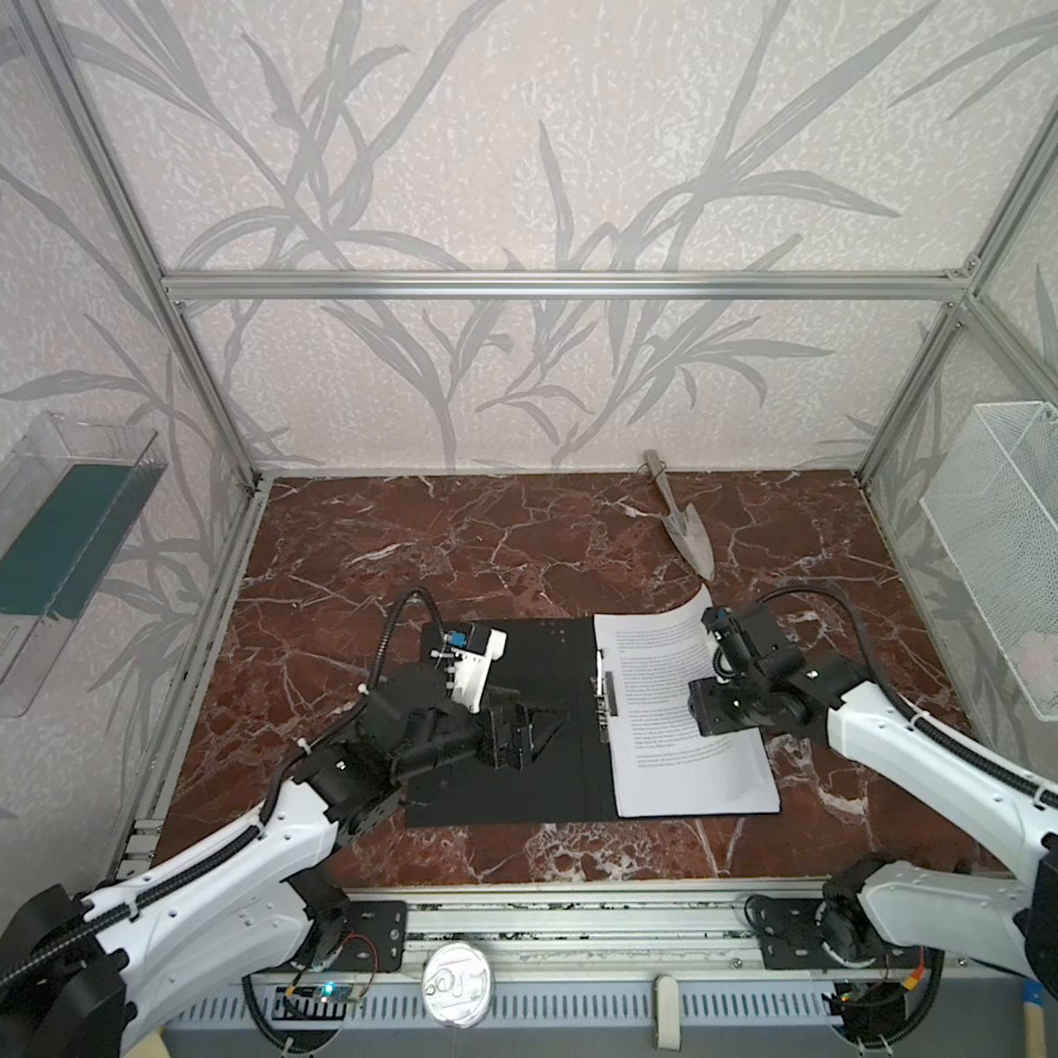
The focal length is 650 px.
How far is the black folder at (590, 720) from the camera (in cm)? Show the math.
Edges: (588, 617), (593, 822)
Actual size ~ 30.2 cm
Size in pixels = sqrt((593 - 588)**2 + (822 - 617)**2) = 205 px
Depth = focal length * actual size / size in pixels = 650 * 30.2 / 205 = 95.8 cm
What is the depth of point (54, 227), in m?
0.775
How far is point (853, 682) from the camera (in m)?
0.594
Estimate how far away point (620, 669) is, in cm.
97.2
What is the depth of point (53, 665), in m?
0.613
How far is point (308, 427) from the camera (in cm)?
119.4
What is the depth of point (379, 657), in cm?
60.0
